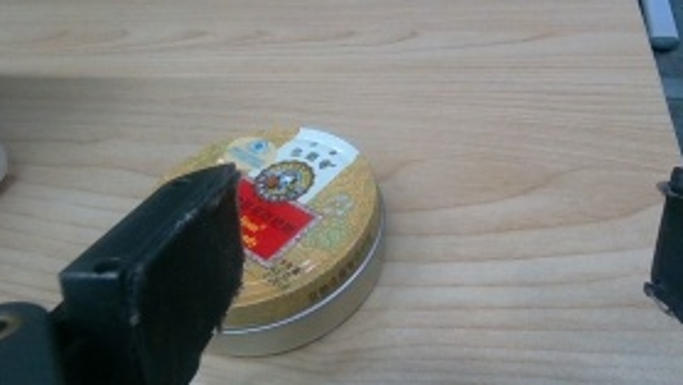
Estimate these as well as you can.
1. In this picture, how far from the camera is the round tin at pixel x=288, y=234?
~14.4 cm
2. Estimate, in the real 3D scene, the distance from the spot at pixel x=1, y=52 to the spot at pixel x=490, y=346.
~31.4 cm
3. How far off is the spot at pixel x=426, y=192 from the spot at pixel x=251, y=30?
~16.2 cm
